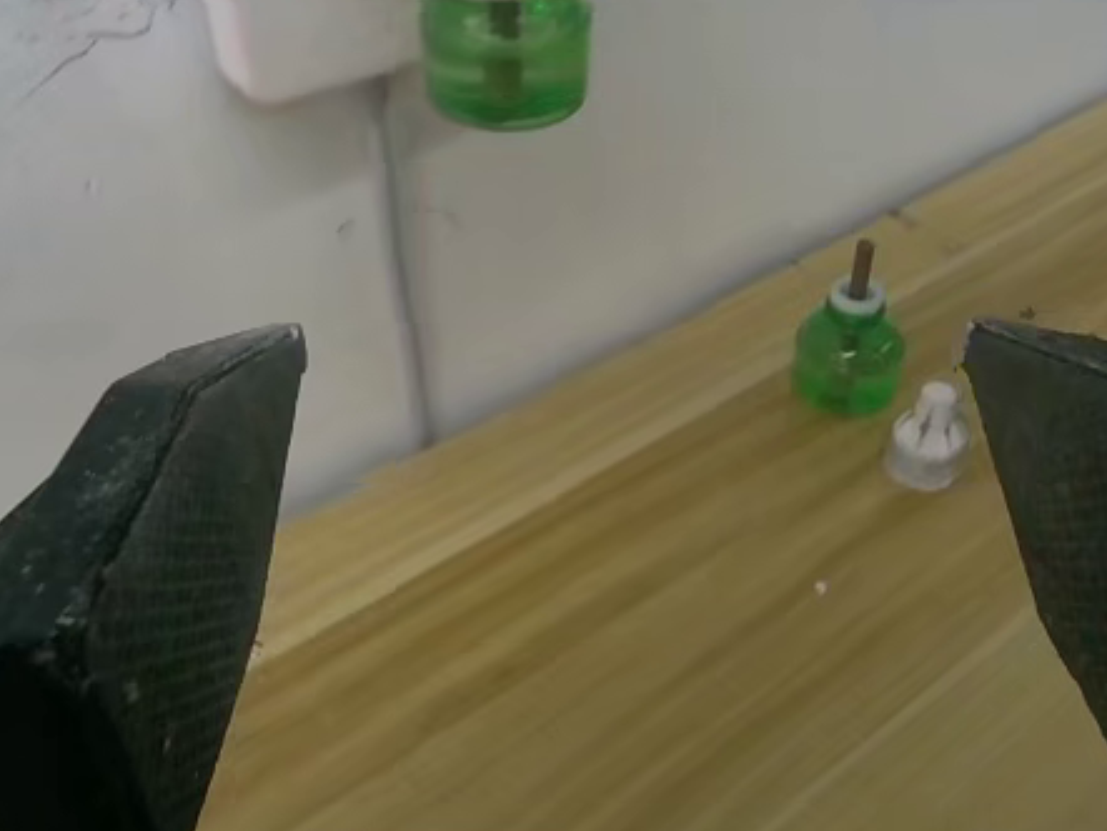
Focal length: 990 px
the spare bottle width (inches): 1.6
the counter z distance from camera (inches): 13.4
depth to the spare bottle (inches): 16.1
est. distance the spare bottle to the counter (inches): 6.4
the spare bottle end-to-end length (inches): 2.3
